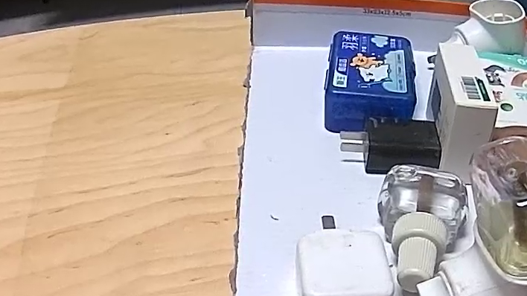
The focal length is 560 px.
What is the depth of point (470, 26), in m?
0.410
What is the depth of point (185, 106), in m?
0.379
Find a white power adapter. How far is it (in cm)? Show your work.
Location: (342, 271)
Edge pixels: (296, 277), (391, 270)
Apparent size = sqrt((391 - 296)^2 + (277 - 270)^2) = 95 px
True size: about 4.2 cm
Distance = focal length * true size / apparent size = 560 * 4.2 / 95 = 24.8 cm
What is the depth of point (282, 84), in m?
0.404
